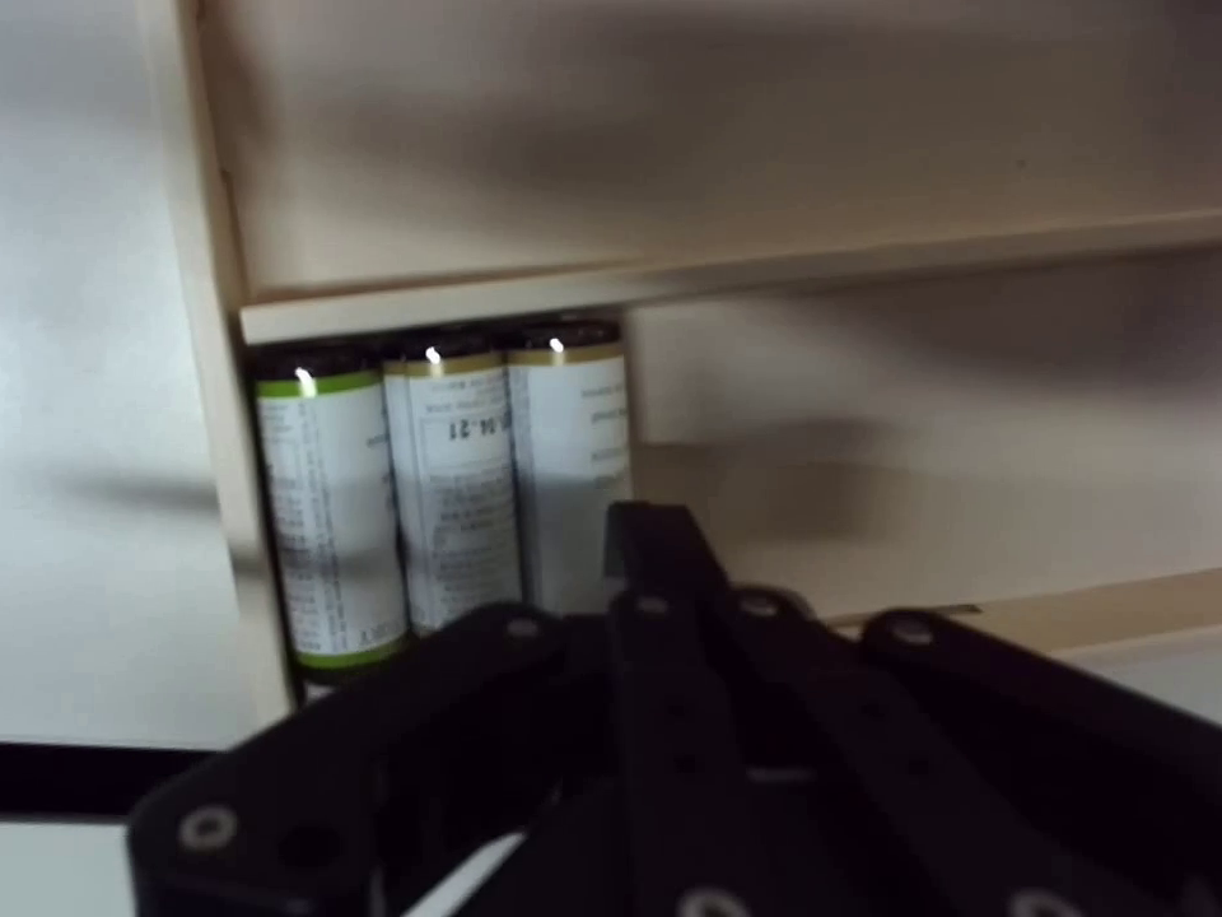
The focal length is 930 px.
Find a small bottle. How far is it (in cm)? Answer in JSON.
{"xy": [320, 390], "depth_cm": 16.4}
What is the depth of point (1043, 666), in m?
0.11
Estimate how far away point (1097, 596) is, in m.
0.23
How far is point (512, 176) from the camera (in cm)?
18.7
